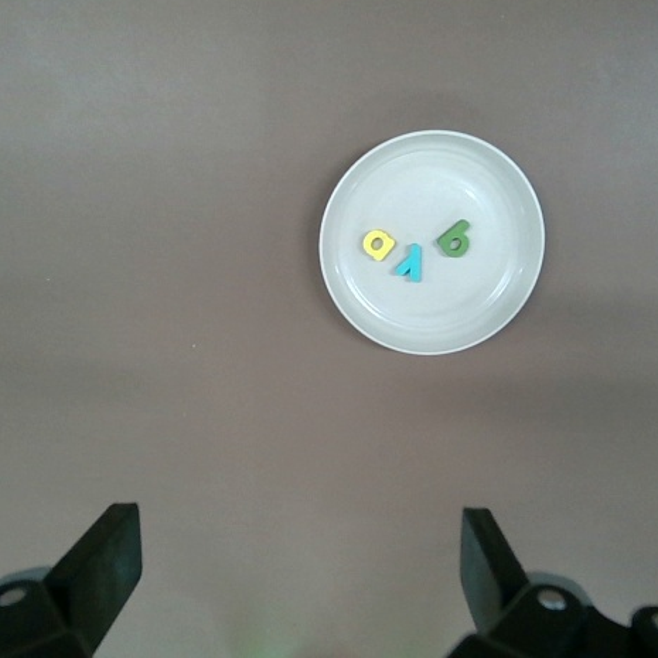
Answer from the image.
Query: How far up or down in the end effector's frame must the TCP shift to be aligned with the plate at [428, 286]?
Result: 51 millimeters up
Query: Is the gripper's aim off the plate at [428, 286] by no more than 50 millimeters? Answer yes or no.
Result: no
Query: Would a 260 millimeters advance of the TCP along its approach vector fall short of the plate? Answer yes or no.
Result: yes
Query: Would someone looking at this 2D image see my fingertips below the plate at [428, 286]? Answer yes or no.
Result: yes
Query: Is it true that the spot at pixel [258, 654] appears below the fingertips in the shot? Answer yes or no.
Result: yes
